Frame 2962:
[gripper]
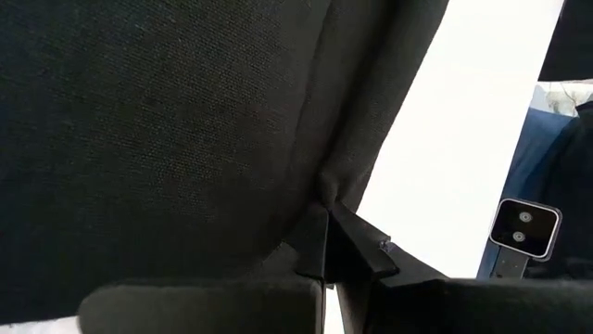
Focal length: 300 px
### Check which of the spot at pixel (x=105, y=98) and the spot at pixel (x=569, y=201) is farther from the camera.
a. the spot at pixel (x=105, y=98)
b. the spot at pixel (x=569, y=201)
b. the spot at pixel (x=569, y=201)

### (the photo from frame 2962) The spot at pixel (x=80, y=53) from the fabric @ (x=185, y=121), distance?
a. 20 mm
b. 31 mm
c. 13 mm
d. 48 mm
b. 31 mm

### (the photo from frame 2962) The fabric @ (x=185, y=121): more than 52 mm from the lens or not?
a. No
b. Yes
b. Yes

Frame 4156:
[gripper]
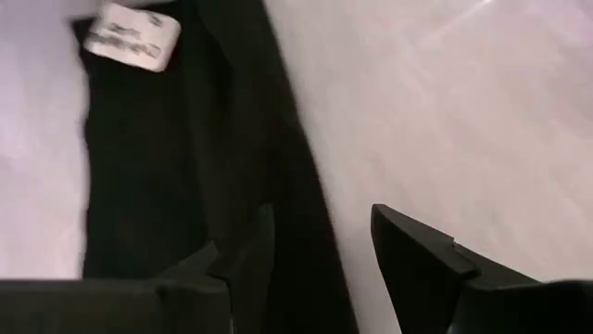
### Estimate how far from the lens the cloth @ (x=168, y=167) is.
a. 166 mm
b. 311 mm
a. 166 mm

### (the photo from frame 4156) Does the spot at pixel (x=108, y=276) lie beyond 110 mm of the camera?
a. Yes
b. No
a. Yes

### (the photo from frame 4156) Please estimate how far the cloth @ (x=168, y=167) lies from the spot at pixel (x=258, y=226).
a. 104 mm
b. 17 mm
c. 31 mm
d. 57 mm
a. 104 mm

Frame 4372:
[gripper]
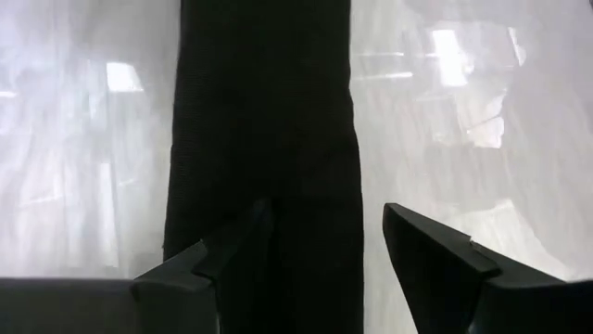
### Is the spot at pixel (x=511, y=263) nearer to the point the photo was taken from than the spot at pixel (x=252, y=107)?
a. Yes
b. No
a. Yes

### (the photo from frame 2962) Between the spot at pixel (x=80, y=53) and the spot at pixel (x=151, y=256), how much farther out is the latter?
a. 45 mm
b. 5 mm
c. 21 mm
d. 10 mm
c. 21 mm

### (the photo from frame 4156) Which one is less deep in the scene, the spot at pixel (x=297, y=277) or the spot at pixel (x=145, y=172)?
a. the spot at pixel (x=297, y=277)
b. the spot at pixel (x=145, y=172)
a. the spot at pixel (x=297, y=277)

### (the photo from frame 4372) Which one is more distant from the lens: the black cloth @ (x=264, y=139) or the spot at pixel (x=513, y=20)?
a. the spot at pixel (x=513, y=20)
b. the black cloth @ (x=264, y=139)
a. the spot at pixel (x=513, y=20)

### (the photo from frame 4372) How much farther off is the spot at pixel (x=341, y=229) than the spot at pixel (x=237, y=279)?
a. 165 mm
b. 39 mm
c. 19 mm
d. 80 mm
b. 39 mm

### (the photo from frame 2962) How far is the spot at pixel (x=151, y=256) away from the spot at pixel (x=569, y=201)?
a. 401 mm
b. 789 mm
b. 789 mm

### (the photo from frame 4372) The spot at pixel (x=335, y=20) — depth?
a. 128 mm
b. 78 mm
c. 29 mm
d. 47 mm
a. 128 mm

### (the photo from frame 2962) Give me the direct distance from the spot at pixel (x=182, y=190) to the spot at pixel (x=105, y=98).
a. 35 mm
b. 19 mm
a. 35 mm

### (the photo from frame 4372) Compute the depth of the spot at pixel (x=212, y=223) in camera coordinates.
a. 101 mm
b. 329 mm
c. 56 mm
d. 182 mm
a. 101 mm

